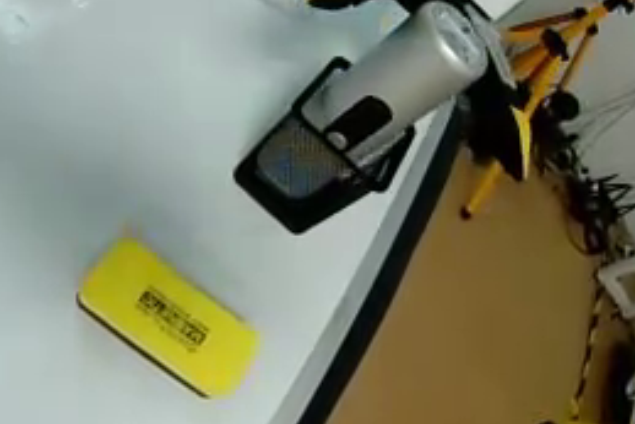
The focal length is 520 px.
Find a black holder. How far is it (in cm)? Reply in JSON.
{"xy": [297, 175], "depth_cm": 34.6}
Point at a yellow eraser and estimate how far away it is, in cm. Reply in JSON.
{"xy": [133, 292], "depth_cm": 29.5}
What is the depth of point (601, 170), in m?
2.251
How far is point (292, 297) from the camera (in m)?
0.371
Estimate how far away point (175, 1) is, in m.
0.433
